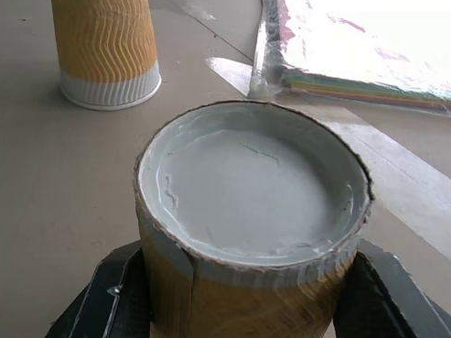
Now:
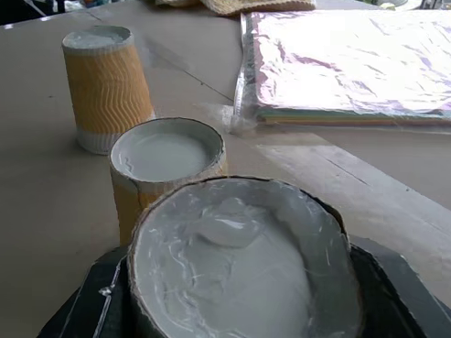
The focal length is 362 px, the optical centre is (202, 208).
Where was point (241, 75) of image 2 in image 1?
[262, 30]
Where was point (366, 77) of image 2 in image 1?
[410, 49]
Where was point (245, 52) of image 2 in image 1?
[266, 3]
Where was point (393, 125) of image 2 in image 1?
[441, 108]
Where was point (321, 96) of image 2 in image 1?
[358, 65]
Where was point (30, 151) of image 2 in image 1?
[0, 95]
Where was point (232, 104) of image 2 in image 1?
[251, 64]
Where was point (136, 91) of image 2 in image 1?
[140, 30]
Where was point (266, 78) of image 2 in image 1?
[293, 35]
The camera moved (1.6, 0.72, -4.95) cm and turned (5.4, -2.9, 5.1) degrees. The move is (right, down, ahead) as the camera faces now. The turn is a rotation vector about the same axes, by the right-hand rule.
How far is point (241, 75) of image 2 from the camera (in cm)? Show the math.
Match in image 1: (262, 30)
Lens distortion: small
Corrected for the turn = (262, 30) rotated by (-5.4, 2.9, -5.1) degrees = (264, 64)
Disparity in x = 264 - 241 = 23 px
Pixels from centre = 264 - 202 = 62 px
Depth = (focal length * move right - pixels from centre * move ahead) / disparity = (362 * 1.6 - 62 * (-4.95)) / 23 = (579.2 - (-306.9)) / 23 = 886.1 / 23 = 38.5 cm
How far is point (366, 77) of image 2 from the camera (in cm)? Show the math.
Match in image 1: (410, 49)
Lens distortion: small
Corrected for the turn = (410, 49) rotated by (-5.4, 2.9, -5.1) degrees = (413, 66)
Disparity in x = 413 - 366 = 47 px
Pixels from centre = 413 - 202 = 211 px
Depth = (focal length * move right - pixels from centre * move ahead) / disparity = (362 * 1.6 - 211 * (-4.95)) / 47 = (579.2 - (-1044.45)) / 47 = 1623.65 / 47 = 34.5 cm
